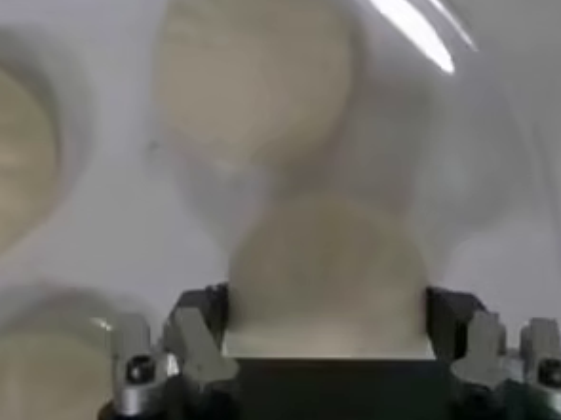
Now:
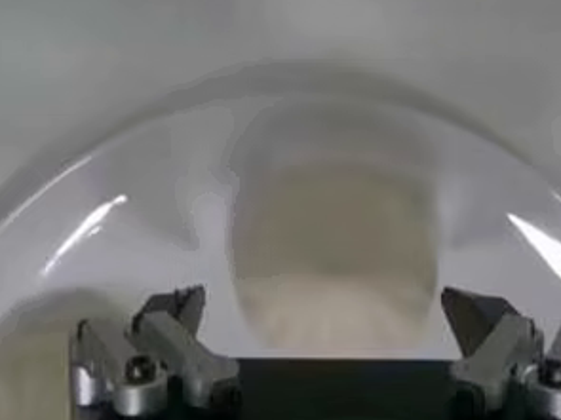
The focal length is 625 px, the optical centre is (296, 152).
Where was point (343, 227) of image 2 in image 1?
[268, 44]
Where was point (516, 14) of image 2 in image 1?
out of view
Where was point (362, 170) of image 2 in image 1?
out of view
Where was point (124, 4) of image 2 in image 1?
out of view
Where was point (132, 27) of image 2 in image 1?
out of view
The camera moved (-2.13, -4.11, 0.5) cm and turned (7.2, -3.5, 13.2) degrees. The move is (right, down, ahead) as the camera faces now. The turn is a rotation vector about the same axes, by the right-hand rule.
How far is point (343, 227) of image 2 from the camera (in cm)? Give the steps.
Same point in image 1: (268, 44)
Lens distortion: small
Without the rotation = (268, 44) rotated by (-7.2, 3.5, -13.2) degrees = (291, 128)
Disparity in y = 128 − 227 = -99 px
Pixels from centre = 128 − 152 = -24 px
Depth = (focal length × move down − pixels from centre × move ahead) / disparity = (625 × (-4.11) − (-24) × 0.5) / (-99) = (-2568.75 − (-12)) / (-99) = -2556.75 / (-99) = 25.8 cm
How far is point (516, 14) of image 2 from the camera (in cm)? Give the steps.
Same point in image 1: out of view, so can't triangulate
Depth ≈ 29.1 cm
